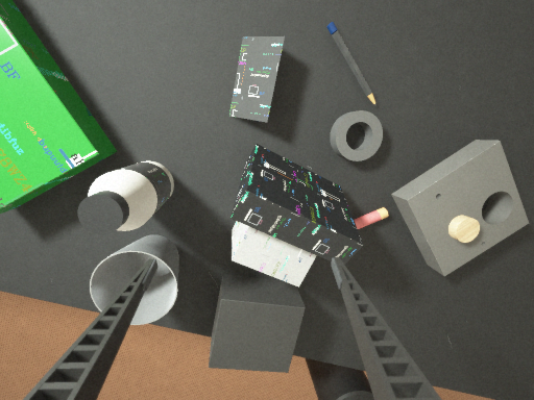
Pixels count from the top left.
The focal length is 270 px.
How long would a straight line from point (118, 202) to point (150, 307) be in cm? 14.9 centimetres
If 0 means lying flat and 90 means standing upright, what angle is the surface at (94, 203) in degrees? 0°
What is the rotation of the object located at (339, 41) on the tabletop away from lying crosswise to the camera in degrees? 53°
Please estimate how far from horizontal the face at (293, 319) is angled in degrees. 0°
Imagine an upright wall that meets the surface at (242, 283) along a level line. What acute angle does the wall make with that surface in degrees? 0°
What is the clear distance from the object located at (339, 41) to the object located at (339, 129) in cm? 1.4 centimetres
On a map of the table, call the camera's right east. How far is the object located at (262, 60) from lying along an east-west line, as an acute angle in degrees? 78°
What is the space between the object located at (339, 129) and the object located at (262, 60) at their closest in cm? 8.0 centimetres
